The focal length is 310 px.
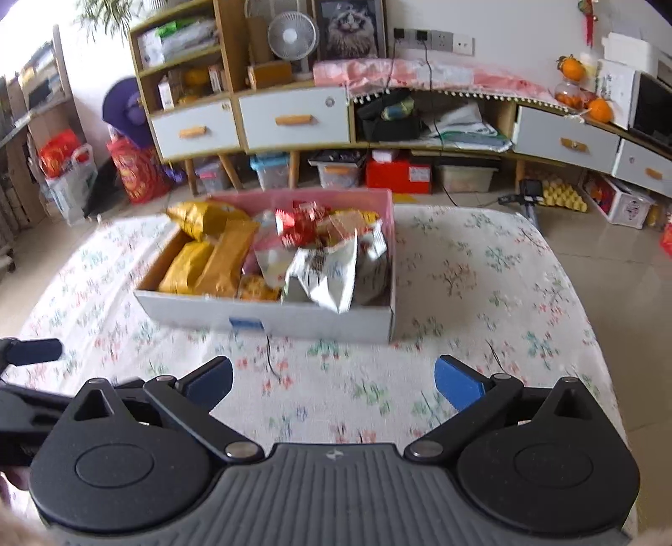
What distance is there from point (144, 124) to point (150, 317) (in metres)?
1.152

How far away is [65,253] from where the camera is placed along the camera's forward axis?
3.579 feet

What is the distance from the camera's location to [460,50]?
0.881 m

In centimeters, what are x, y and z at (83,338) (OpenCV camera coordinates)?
(-31.5, 6.6, 29.8)

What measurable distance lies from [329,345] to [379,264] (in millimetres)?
82

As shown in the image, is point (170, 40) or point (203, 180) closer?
point (170, 40)

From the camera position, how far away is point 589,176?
104.3cm

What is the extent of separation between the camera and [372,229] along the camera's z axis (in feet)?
0.989

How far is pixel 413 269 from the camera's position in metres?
0.335

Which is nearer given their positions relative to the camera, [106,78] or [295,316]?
[295,316]

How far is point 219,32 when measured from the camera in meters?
0.712

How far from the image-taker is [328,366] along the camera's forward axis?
0.842 ft

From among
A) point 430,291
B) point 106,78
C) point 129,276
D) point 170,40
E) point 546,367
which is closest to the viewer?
point 546,367

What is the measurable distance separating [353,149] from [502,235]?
31.59 inches

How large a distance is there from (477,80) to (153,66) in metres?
1.151

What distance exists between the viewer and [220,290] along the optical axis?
270mm

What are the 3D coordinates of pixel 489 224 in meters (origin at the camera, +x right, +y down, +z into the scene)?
(0.216, -0.085, 0.389)

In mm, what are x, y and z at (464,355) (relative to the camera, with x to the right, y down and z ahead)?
(115, 60, 253)

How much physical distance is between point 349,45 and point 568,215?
1077mm

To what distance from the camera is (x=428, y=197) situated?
3.450 ft

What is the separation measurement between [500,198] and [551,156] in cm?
25.9

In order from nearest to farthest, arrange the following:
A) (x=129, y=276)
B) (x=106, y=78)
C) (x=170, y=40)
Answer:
1. (x=129, y=276)
2. (x=170, y=40)
3. (x=106, y=78)

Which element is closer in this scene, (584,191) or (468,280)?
(468,280)
